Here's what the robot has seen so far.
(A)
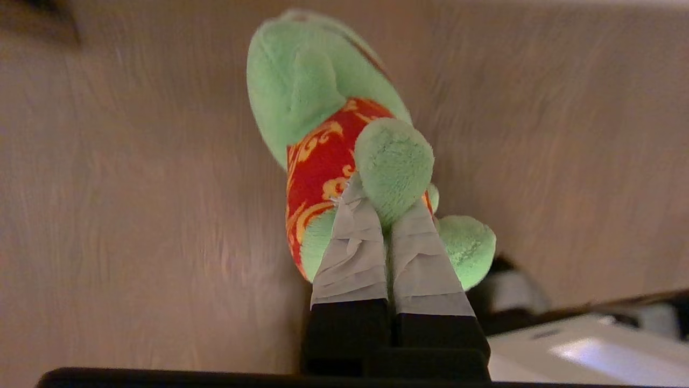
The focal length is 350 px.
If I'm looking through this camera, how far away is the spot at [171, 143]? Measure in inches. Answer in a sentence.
The spot at [171, 143] appears at a camera distance of 24.4 inches.
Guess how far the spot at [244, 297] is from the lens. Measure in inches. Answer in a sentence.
The spot at [244, 297] lies at roughly 29.1 inches from the camera.
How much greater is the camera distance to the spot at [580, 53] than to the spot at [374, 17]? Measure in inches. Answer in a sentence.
The depth of the spot at [580, 53] exceeds that of the spot at [374, 17] by 6.5 inches.
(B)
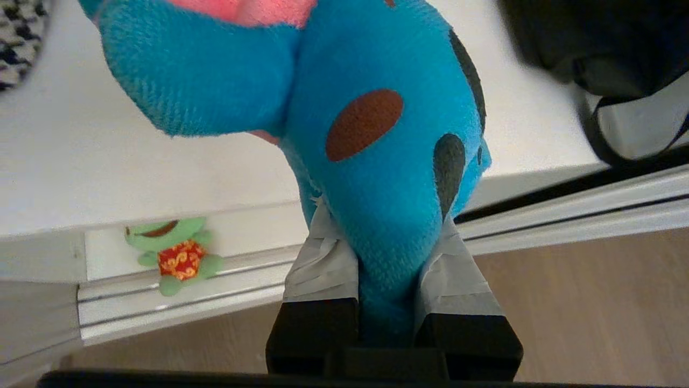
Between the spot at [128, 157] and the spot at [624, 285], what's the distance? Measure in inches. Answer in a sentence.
The segment joining the spot at [128, 157] and the spot at [624, 285] has a length of 56.9 inches.
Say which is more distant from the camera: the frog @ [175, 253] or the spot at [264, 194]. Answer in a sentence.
Of the pair the frog @ [175, 253] and the spot at [264, 194], the one farther out is the frog @ [175, 253].
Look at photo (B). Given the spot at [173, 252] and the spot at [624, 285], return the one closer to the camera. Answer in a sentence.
Weighing the spot at [173, 252] against the spot at [624, 285] for camera distance, the nearer is the spot at [173, 252].
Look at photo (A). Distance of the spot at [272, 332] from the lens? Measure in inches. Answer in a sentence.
The spot at [272, 332] appears at a camera distance of 30.7 inches.
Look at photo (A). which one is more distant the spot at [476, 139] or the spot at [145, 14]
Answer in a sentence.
Comparing how far the spot at [476, 139] and the spot at [145, 14] are from the camera, the farther is the spot at [476, 139].
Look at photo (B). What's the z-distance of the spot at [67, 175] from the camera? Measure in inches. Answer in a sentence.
Relative to the camera, the spot at [67, 175] sits at a depth of 9.2 inches.
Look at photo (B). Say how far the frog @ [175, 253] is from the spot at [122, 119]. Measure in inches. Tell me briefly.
Straight-line distance, the frog @ [175, 253] to the spot at [122, 119]: 15.2 inches.
